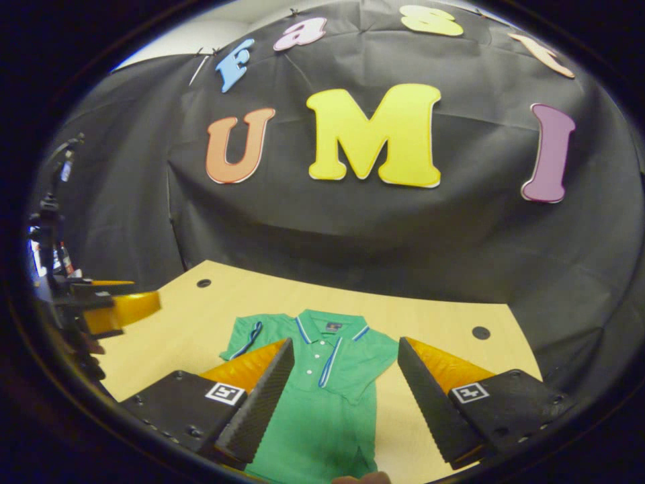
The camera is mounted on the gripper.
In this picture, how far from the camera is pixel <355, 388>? It's roughly 11.5 inches from the lens.
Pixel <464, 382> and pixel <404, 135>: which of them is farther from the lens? Pixel <404, 135> lies farther out.
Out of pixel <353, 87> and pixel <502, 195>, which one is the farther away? Pixel <353, 87> is farther.
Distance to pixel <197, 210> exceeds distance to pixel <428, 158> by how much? Pixel <197, 210> is 15.4 inches farther back.
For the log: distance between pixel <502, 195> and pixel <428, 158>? That's roughly 8.5 inches.
